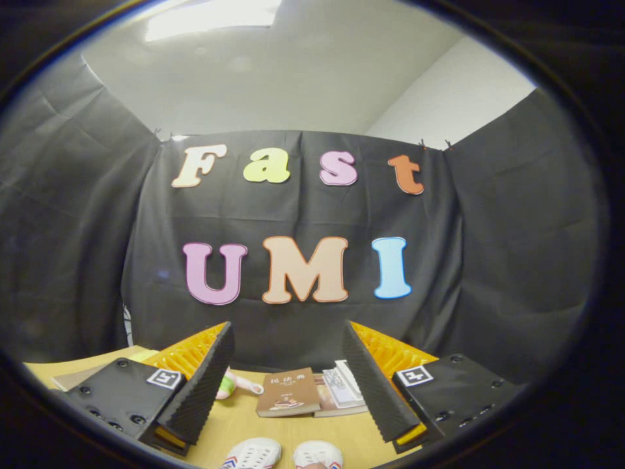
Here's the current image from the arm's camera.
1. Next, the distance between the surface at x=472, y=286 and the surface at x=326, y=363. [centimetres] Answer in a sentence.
The estimated distance from the surface at x=326, y=363 to the surface at x=472, y=286 is 82.0 cm.
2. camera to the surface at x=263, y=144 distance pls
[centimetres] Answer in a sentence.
The z-distance from the camera to the surface at x=263, y=144 is 112.4 cm.
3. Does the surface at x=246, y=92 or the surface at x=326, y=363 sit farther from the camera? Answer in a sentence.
Of the surface at x=246, y=92 and the surface at x=326, y=363, the one with the larger depth is the surface at x=246, y=92.
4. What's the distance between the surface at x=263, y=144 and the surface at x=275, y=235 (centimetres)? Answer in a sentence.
distance from the surface at x=263, y=144 to the surface at x=275, y=235 is roughly 64.5 cm
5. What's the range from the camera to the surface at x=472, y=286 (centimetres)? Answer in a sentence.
The camera sees the surface at x=472, y=286 at a depth of 80.9 cm.
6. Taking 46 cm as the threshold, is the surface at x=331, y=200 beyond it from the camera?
yes
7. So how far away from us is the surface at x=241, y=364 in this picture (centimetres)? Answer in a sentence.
From the lens, the surface at x=241, y=364 is about 76.2 cm away.
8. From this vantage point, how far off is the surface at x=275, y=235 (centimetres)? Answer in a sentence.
From the viewpoint of this photo, the surface at x=275, y=235 is 95.3 cm away.
